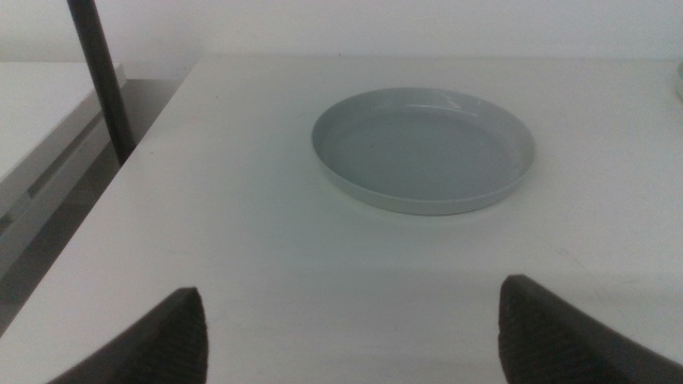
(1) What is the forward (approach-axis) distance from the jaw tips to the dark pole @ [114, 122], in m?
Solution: Around 0.322 m.
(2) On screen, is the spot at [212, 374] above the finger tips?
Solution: No.
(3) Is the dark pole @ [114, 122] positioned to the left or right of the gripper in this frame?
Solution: Left.
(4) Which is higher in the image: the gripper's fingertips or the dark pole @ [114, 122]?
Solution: The dark pole @ [114, 122].
